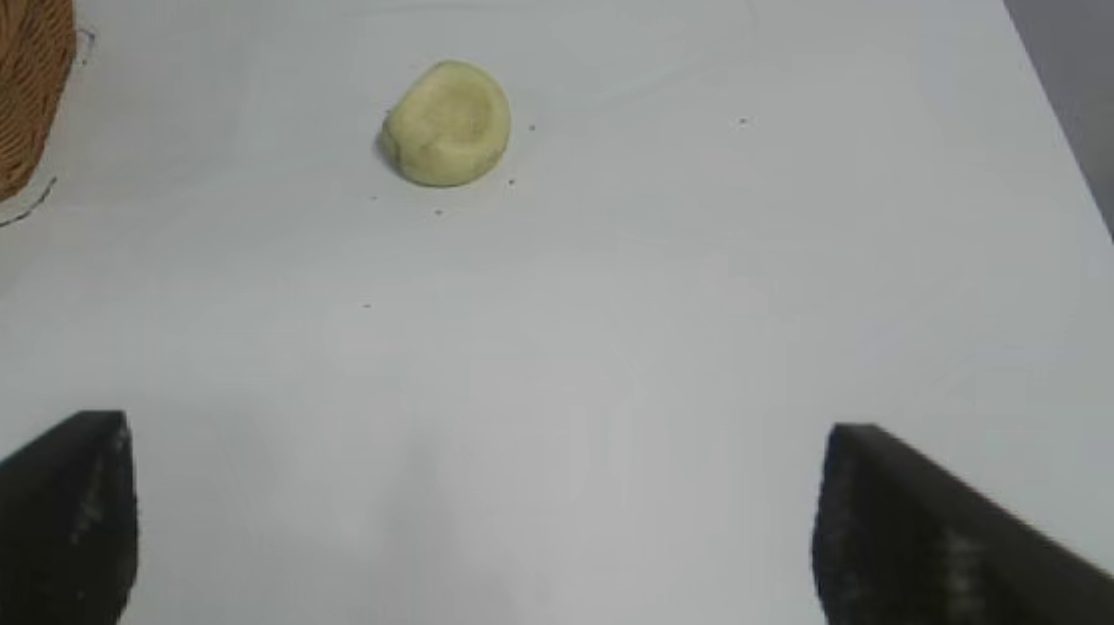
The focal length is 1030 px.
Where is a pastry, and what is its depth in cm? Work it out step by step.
Pixel: (447, 123)
Endpoints: (402, 177), (497, 82)
Size in pixels = √((497 - 402)² + (177 - 82)²) = 134 px
Real size ≈ 6.3 cm
Depth = focal length · real size / size in pixels = 1030 · 6.3 / 134 = 48.4 cm
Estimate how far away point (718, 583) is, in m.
0.34
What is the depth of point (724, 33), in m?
0.54
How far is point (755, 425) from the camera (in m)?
0.38
